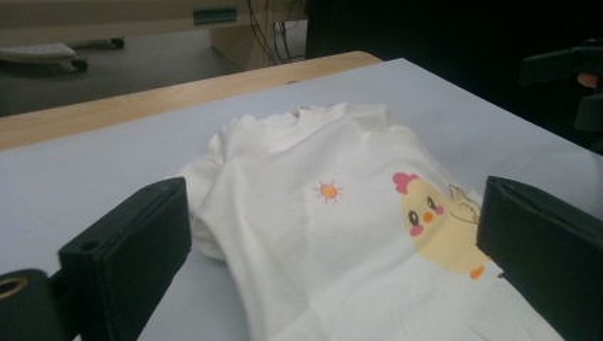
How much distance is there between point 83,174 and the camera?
275 mm

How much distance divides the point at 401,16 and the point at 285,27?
1097 mm

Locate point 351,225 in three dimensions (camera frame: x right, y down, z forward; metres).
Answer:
(0.042, 0.045, 0.257)

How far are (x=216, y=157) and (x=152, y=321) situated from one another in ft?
0.527

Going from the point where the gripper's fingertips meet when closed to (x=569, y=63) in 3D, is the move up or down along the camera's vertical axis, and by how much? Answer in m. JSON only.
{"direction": "up", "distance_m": 0.102}

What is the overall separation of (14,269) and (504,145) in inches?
20.70

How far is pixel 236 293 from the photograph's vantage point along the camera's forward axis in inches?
8.39

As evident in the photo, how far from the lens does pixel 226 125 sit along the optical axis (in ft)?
1.070

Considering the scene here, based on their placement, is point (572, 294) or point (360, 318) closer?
point (572, 294)

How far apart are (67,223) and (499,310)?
336 mm

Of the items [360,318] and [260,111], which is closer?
[360,318]

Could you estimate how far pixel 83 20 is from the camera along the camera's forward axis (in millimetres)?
1089

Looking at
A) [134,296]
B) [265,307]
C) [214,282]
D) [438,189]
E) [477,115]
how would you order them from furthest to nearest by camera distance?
[477,115] → [438,189] → [214,282] → [265,307] → [134,296]

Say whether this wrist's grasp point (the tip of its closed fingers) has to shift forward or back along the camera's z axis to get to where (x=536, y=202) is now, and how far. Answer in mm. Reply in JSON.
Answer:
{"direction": "back", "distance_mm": 41}

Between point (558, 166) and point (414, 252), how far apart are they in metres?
0.287

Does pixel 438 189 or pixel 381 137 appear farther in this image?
pixel 381 137

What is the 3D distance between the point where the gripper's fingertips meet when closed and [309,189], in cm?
15.9

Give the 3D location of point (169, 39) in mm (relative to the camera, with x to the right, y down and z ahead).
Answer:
(-842, -842, 1959)

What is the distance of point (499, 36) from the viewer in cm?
65.8

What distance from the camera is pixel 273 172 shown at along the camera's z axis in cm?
27.0

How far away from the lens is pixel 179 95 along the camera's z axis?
0.433 metres

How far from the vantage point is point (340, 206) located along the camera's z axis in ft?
0.872

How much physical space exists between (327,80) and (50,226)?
40.0 centimetres

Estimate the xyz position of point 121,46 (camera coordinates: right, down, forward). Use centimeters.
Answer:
(-103.8, -71.9, 176.5)

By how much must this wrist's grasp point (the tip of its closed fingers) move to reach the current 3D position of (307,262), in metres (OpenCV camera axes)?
(-0.005, 0.061, 0.118)

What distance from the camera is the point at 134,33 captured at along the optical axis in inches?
48.20

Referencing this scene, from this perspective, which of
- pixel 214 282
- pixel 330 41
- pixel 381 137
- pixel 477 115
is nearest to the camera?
pixel 214 282
